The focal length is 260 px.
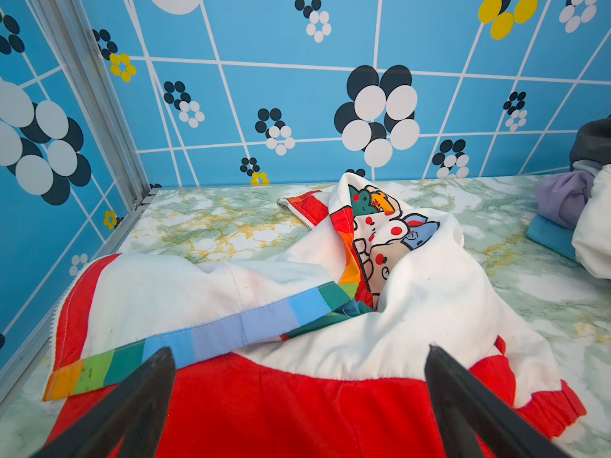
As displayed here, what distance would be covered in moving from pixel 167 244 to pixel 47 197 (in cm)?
16.2

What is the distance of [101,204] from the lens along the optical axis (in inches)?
16.73

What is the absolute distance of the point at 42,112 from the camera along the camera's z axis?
31.8 cm

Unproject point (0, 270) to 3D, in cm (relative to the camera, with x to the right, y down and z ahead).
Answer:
(-34.0, 4.3, 27.9)

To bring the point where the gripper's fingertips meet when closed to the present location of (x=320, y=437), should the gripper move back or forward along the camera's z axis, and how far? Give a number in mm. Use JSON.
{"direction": "forward", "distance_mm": 64}

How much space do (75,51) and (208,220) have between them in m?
0.290

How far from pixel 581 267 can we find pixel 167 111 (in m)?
0.641

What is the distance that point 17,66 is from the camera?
0.937 feet

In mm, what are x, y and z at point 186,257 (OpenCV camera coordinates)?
(-163, 35, 347)

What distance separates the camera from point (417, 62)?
416 mm

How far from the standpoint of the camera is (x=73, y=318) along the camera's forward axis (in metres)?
0.220

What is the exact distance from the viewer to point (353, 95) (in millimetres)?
438

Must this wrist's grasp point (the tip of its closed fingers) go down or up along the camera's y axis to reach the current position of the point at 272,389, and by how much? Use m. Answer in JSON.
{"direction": "down", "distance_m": 0.055}

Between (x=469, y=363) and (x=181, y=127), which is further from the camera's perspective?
(x=181, y=127)

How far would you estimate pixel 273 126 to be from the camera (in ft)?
1.502

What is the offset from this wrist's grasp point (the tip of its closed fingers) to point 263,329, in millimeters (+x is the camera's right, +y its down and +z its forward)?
(-25, 19, 83)

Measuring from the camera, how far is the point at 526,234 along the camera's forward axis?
37.9 cm

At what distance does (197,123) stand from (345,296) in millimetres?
388

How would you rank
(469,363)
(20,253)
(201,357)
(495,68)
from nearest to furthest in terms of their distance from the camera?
1. (201,357)
2. (469,363)
3. (20,253)
4. (495,68)

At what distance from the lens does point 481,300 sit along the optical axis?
0.704ft

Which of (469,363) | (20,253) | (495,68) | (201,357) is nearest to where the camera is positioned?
(201,357)

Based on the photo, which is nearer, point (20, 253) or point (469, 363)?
point (469, 363)

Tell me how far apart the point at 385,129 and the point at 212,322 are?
0.437 m

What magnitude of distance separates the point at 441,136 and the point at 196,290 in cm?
50.5

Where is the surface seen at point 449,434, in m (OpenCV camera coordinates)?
(0.045, 0.060, 0.085)

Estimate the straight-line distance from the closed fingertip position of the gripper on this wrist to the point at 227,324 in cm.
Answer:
9.4

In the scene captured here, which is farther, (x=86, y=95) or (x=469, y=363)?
(x=86, y=95)
